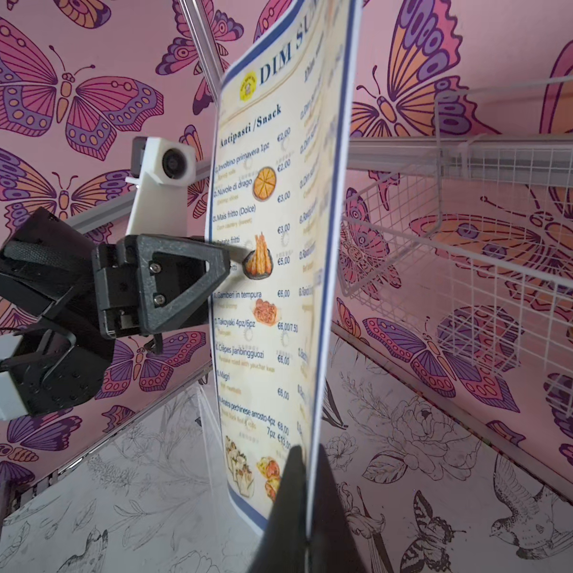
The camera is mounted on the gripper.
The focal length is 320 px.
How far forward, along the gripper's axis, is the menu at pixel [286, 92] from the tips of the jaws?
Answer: 11.3 cm.
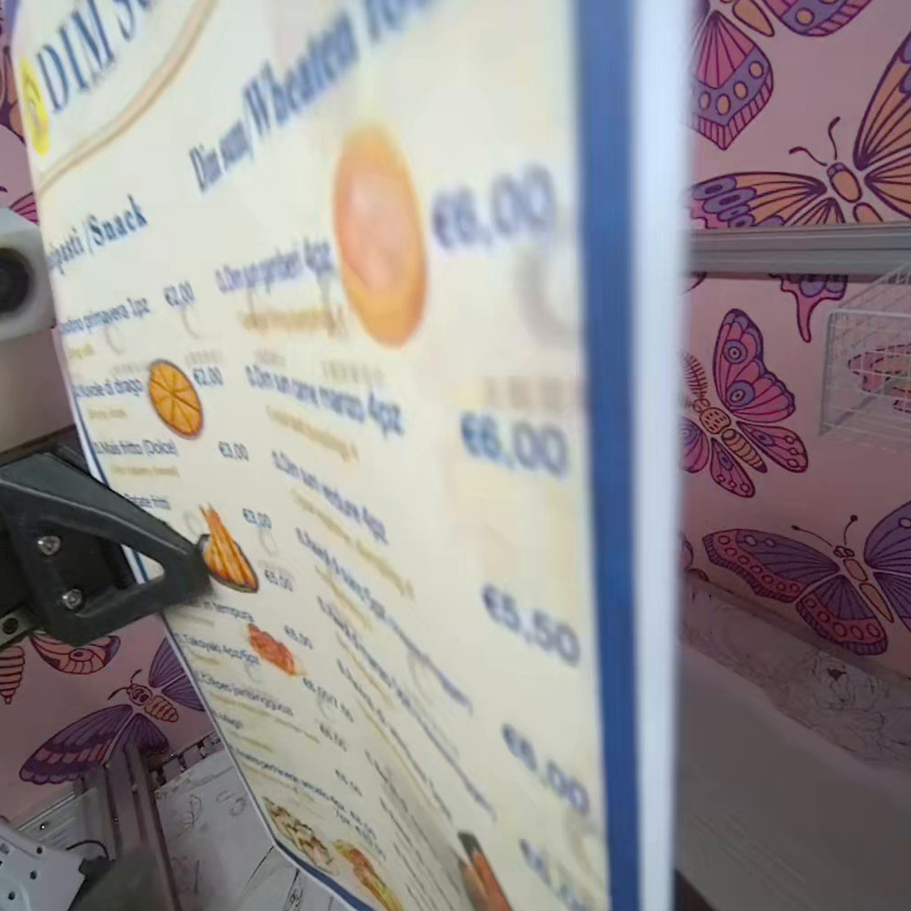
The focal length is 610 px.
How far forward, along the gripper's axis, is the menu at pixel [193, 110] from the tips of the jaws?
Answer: 5.7 cm.
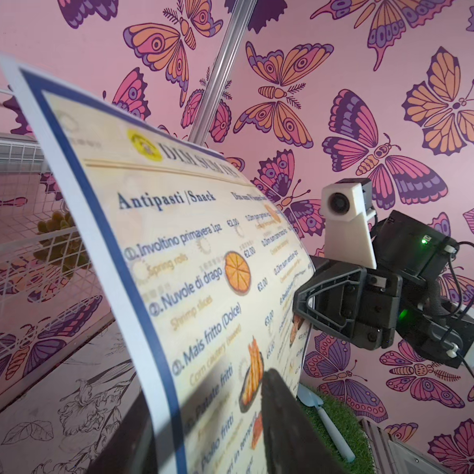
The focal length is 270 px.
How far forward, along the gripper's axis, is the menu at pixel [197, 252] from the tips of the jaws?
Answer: 2.8 cm.
